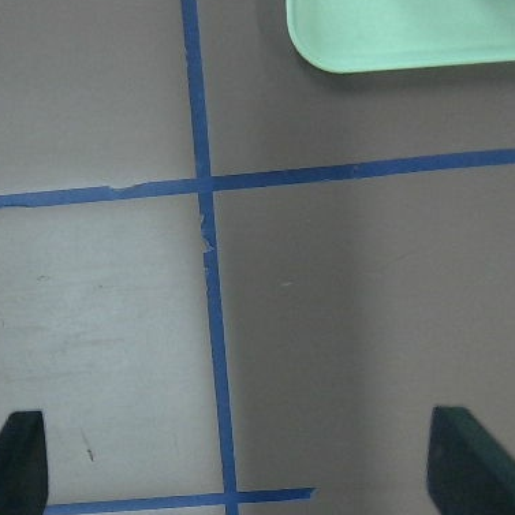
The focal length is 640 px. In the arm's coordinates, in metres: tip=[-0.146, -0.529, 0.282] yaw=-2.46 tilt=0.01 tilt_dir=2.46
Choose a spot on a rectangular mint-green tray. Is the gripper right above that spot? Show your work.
Rectangular mint-green tray: at (368, 7)
Going straight down, the gripper lands at: (215, 240)
Offset right in the picture ≈ 0.096 m
Offset up in the picture ≈ 0.146 m
Picture right, in the arm's axes = (cos(yaw), sin(yaw)) = (cos(-2.46), sin(-2.46)) = (-0.777, -0.630)
Picture up, in the arm's axes = (-sin(yaw), cos(yaw)) = (0.630, -0.777)
Move = offset right × picture right + offset up × picture up = 0.096 × (-0.777, -0.630) + 0.146 × (0.630, -0.777) = (0.017, -0.174) m
Target = tip + move = (-0.146, -0.529) + (0.017, -0.174) = (-0.129, -0.703) m
Distance to move = √(0.017² + (-0.174)²) = 0.175 m
Lined up (within 0.02 m)? 0.175 ≥ 0.02, so no
